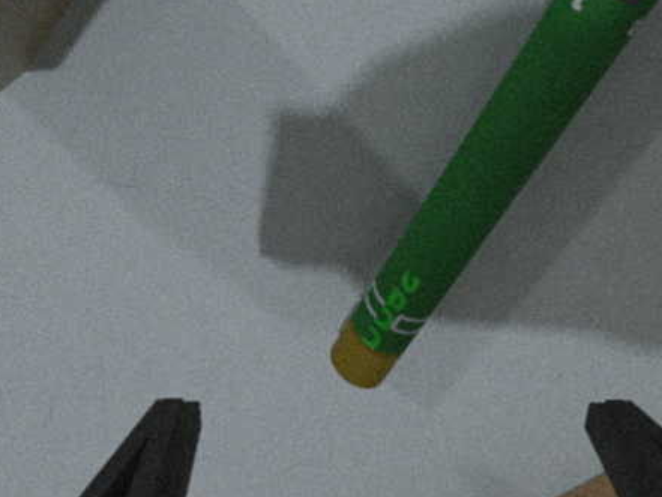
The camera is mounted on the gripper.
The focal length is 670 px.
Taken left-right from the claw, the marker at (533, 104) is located 2 centimetres right.
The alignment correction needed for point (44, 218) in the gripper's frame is 6 centimetres left and 1 centimetre up.
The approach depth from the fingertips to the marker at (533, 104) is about 2 centimetres.
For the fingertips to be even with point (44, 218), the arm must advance 4 centimetres.
